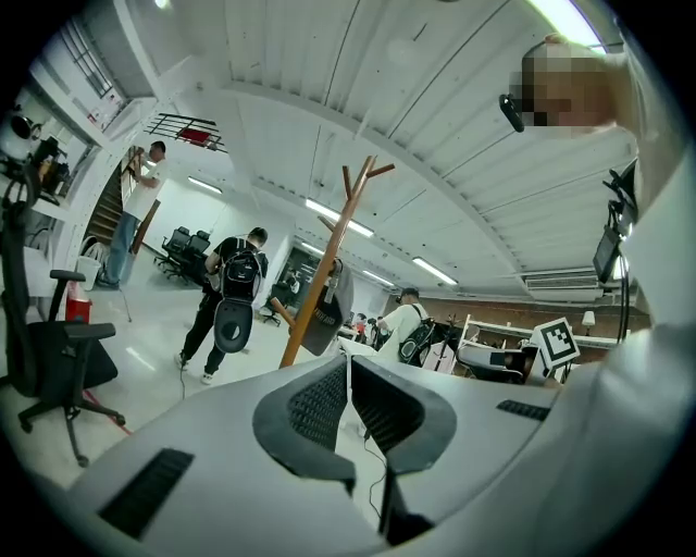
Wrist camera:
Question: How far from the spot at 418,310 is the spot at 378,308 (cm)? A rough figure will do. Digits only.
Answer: 372

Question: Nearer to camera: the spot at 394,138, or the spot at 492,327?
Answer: spot at 394,138

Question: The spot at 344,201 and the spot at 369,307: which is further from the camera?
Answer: spot at 369,307

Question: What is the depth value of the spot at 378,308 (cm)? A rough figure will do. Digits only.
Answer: 512

